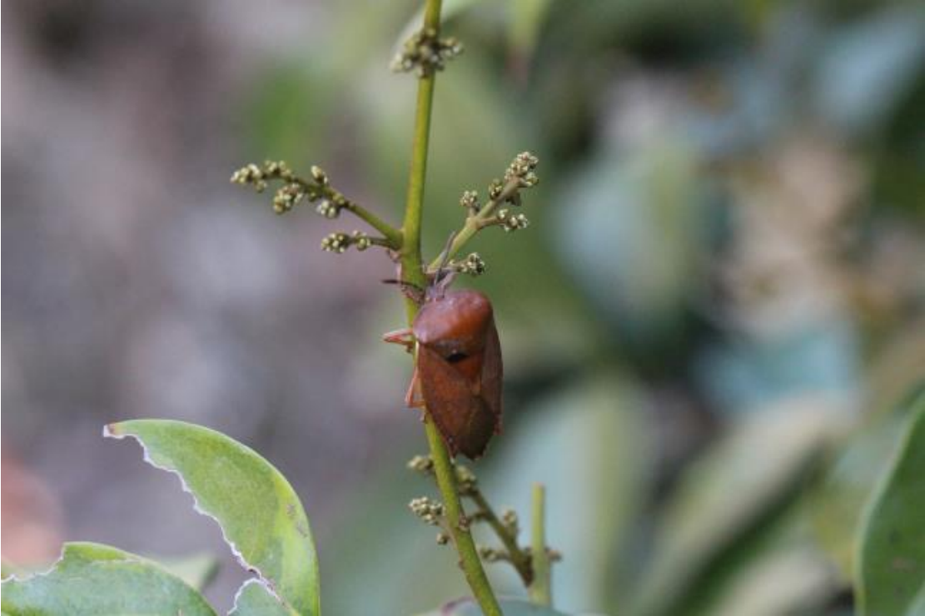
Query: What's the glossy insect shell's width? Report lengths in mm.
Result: 12 mm.
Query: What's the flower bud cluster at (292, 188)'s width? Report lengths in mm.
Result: 8 mm.
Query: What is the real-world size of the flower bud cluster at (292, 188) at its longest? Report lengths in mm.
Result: 17 mm.
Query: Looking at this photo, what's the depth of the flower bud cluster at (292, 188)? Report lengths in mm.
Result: 320 mm.
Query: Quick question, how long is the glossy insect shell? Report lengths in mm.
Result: 25 mm.
